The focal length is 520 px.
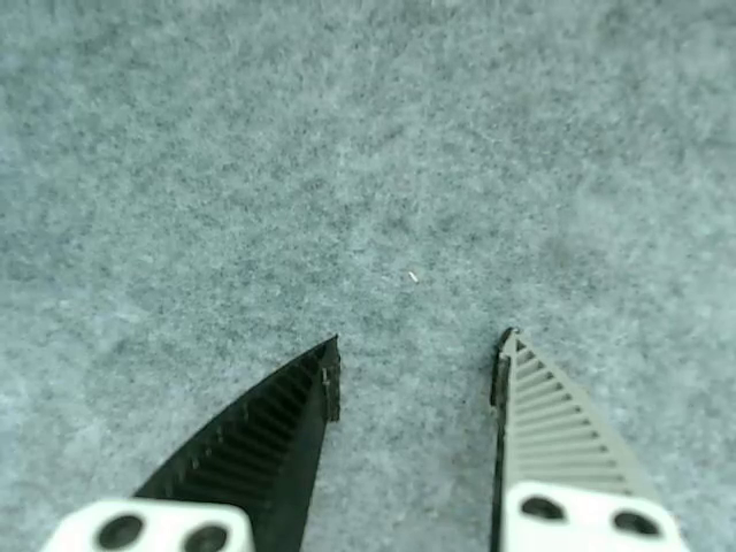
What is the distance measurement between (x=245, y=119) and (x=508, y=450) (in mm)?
88

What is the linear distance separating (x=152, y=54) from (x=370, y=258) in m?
0.067

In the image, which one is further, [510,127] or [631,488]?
[510,127]

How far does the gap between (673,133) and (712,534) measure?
0.333 feet

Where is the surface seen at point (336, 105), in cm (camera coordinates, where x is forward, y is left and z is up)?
(11.8, 0.7, 3.9)

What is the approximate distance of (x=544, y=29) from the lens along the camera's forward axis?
117mm

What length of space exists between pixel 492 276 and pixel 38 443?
0.118 meters

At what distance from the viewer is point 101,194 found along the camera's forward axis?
0.120m

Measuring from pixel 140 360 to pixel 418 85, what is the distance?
0.301 ft

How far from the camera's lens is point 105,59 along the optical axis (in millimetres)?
116

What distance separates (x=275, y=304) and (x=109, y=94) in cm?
6.0

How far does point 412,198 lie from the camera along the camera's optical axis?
121mm

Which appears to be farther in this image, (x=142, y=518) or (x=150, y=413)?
(x=150, y=413)

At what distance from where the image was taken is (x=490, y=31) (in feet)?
0.383

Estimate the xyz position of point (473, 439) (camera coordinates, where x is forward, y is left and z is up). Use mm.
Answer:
(129, -26, -40)

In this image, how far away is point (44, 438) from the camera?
0.420 feet

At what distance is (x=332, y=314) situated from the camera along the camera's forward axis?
4.90 inches

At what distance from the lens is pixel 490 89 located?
4.66 inches

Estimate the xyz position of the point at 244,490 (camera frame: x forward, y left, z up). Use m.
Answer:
(0.083, 0.019, -0.034)

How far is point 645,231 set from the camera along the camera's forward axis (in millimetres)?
123
